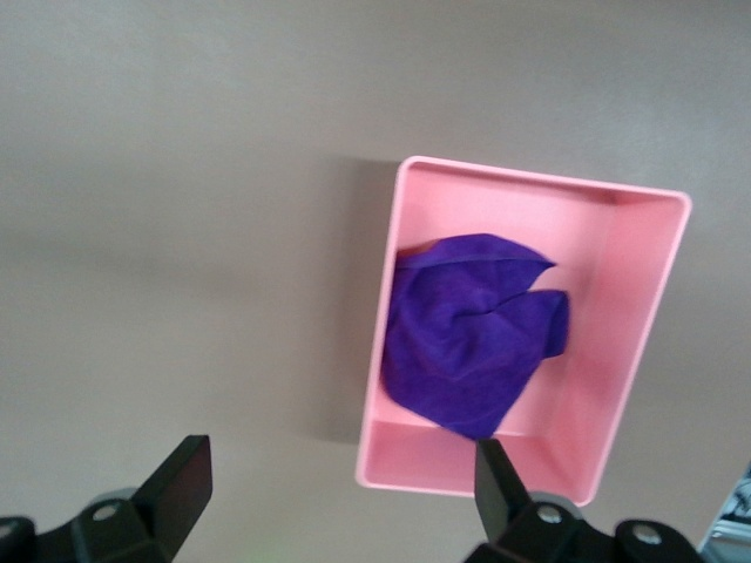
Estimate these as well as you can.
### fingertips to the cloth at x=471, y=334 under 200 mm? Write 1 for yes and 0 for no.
0

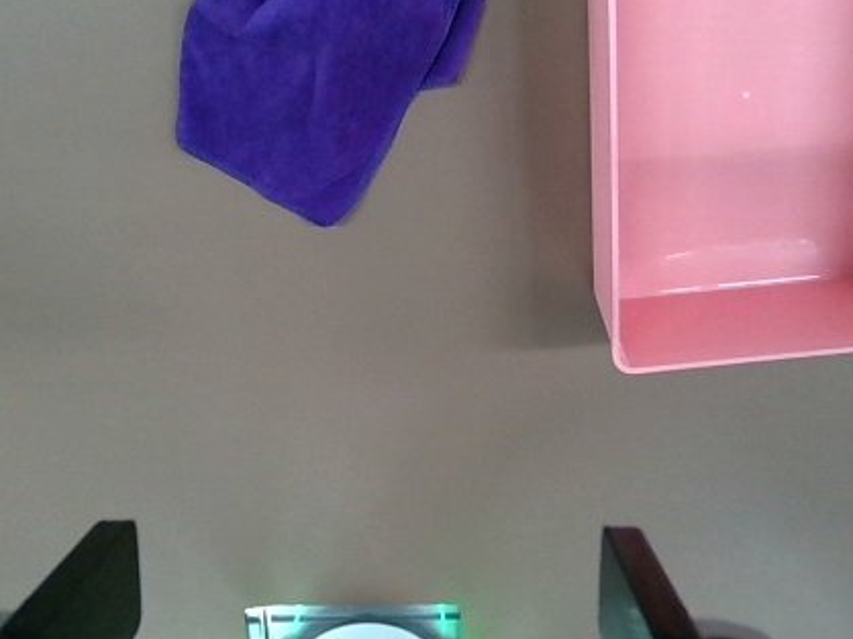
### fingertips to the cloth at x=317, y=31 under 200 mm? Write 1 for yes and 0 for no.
0

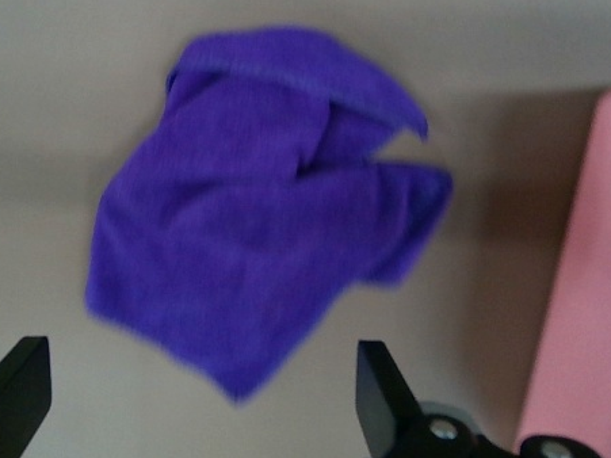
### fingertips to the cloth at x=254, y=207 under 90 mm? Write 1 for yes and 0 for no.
0

